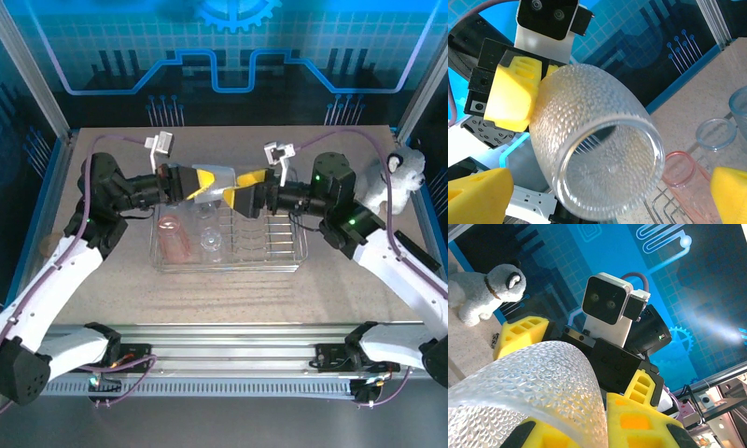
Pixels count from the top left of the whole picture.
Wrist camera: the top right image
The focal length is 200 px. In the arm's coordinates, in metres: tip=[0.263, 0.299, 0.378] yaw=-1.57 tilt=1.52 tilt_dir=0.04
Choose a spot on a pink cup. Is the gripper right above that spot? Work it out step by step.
Pink cup: at (688, 179)
Where the gripper would land: (610, 178)
Offset right in the image ~ -0.004 m
Offset up in the image ~ 0.134 m
Image right, in the arm's axes = (cos(yaw), sin(yaw)) = (cos(-1.57), sin(-1.57)) = (0.001, -1.000)
Image up, in the arm's axes = (-sin(yaw), cos(yaw)) = (1.000, 0.001)
Move = offset right * image right + offset up * image up = -0.004 * (0.001, -1.000) + 0.134 * (1.000, 0.001) = (0.134, 0.004) m
Target = tip + move = (0.263, 0.299) + (0.134, 0.004) = (0.397, 0.303) m
Length of the move = sqrt(0.134**2 + 0.004**2) = 0.134 m
Lined up (within 0.02 m)? 0.134 >= 0.02, so no
